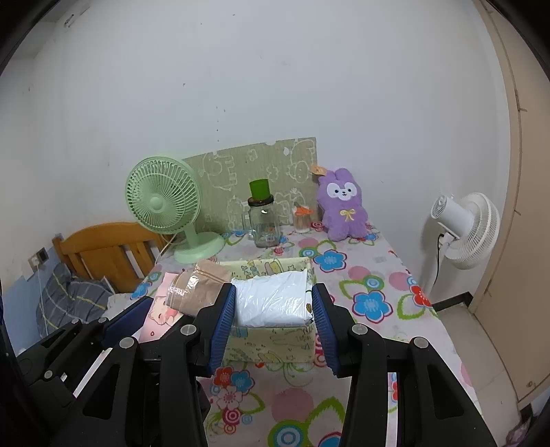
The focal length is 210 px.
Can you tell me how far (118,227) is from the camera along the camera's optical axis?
0.713 m

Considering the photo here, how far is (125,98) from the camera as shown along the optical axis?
1.664 feet

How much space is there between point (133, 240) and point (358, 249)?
0.829 meters

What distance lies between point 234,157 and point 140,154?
1.185 ft

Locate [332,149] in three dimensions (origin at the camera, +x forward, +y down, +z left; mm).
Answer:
(611, -271, -188)

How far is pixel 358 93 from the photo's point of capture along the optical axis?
51.7cm

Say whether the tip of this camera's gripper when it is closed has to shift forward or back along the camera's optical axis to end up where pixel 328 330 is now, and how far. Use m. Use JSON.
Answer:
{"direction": "back", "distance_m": 0.049}

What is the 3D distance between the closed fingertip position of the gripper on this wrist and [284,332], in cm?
13.7

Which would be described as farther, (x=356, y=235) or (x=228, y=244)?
(x=228, y=244)

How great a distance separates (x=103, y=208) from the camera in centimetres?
71.0

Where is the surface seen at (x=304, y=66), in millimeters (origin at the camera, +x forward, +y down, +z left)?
(485, -513, -94)

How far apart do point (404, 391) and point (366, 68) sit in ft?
2.509

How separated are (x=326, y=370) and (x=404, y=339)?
0.466ft

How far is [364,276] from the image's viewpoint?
0.432m

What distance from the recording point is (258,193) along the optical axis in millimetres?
551

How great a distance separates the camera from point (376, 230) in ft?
1.970

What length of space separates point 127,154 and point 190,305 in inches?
30.93

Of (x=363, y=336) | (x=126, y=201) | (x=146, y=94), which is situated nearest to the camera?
(x=363, y=336)

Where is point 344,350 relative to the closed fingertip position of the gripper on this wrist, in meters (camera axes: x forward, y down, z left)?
(-0.061, 0.007, -0.026)

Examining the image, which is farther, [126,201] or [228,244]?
[228,244]

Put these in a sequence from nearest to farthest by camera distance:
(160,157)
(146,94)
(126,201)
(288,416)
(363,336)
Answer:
(363,336)
(288,416)
(160,157)
(126,201)
(146,94)

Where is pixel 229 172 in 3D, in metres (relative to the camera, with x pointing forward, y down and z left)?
(0.657, -0.206, 0.141)

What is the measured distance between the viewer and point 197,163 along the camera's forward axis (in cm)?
64.2

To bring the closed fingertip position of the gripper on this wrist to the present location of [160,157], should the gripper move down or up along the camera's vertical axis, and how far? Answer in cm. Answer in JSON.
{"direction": "up", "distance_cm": 22.0}

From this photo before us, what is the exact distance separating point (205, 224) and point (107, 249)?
0.544 meters

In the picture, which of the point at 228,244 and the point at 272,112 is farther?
the point at 228,244

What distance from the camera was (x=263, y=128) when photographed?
1.933ft
